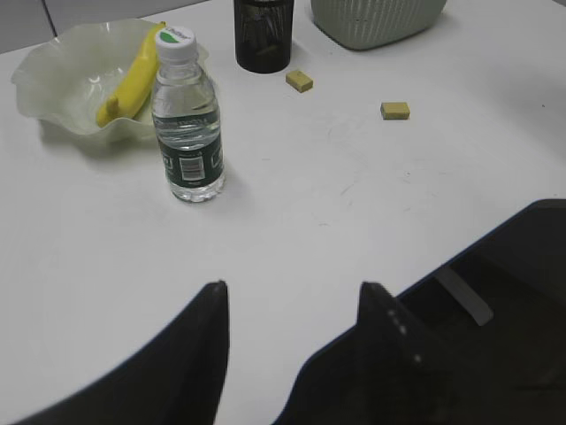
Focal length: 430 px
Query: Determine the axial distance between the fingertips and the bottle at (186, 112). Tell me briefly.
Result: 0.26 metres along the approach axis.
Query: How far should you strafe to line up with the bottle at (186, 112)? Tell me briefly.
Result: 0.08 metres to the left or so.
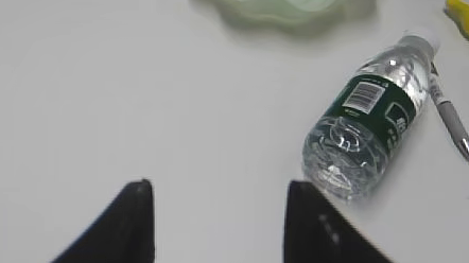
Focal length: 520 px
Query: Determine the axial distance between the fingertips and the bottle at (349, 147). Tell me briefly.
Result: 0.22 metres along the approach axis.
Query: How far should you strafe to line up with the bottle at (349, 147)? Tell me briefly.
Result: 0.10 metres to the right or so.
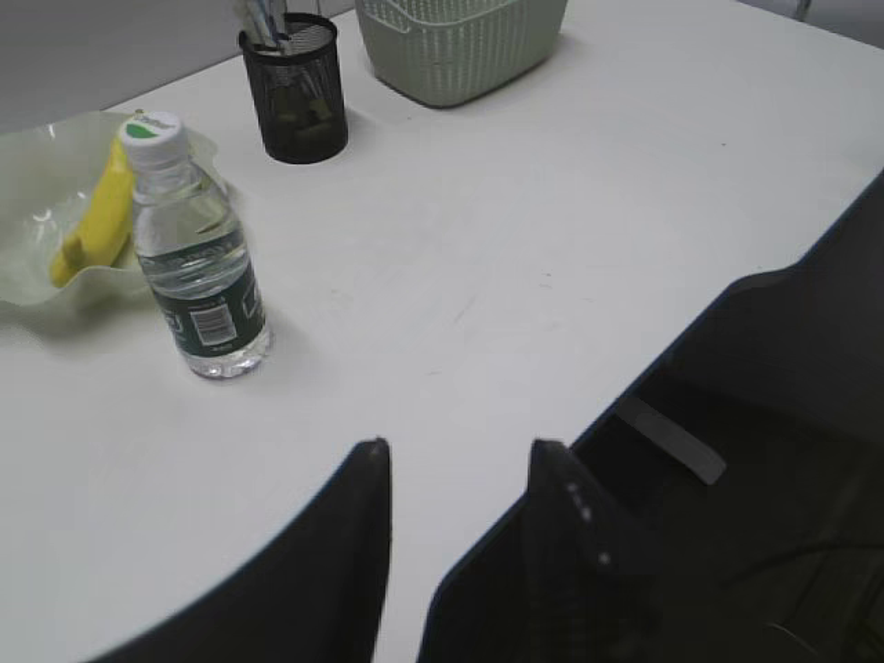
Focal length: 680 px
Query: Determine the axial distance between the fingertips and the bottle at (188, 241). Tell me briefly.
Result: 0.25 metres along the approach axis.
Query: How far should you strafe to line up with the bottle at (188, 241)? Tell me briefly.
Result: 0.14 metres to the left or so.
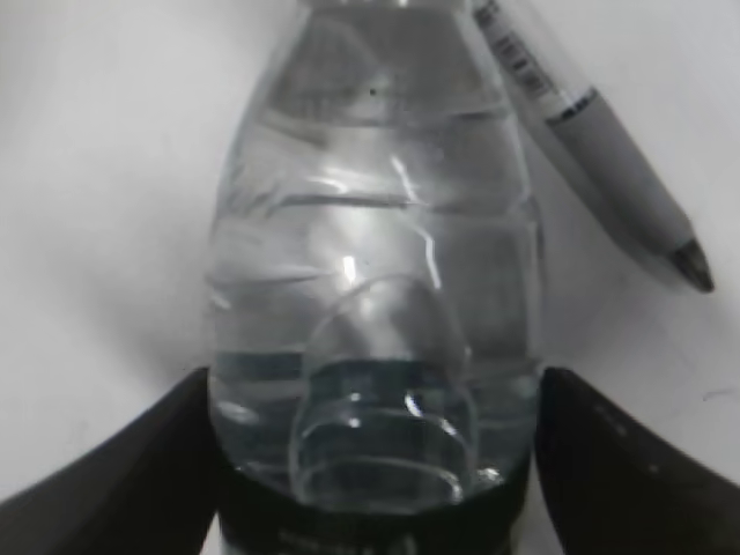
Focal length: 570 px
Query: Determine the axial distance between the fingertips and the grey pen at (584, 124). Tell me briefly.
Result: 0.02 metres along the approach axis.
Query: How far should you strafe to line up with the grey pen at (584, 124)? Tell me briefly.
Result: 0.04 metres to the right or so.
